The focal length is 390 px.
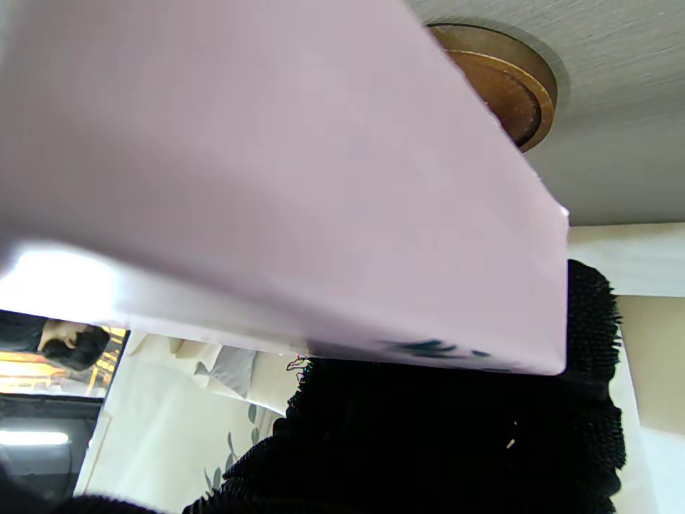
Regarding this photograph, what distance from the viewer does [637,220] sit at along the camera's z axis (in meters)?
0.388

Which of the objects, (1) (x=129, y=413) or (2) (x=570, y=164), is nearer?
(2) (x=570, y=164)

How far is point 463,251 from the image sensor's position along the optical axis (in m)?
0.073

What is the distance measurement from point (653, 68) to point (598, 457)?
21.3cm

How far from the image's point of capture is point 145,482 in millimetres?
730

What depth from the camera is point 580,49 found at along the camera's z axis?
0.207 m

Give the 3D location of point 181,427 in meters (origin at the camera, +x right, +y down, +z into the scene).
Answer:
(-0.318, 0.338, 0.752)

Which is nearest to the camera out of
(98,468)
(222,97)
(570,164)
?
(222,97)

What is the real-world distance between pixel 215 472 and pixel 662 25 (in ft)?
2.700

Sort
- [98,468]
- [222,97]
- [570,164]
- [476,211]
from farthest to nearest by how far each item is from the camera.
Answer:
[98,468] → [570,164] → [476,211] → [222,97]

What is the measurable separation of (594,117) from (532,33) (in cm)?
8.9

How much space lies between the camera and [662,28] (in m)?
0.183

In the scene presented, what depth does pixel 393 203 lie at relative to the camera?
6.3 cm

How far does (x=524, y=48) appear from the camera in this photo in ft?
0.689

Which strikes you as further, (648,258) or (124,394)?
(124,394)

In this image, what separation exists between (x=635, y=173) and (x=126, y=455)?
3.033 ft

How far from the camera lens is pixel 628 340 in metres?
0.354

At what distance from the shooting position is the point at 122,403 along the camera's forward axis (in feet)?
2.610

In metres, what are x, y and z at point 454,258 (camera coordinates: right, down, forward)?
(0.020, 0.000, 0.071)

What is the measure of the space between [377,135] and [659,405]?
39.6 cm

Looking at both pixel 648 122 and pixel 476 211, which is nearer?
pixel 476 211

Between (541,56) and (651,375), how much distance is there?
28.7 cm

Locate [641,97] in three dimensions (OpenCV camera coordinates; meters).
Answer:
(0.173, -0.092, 0.230)
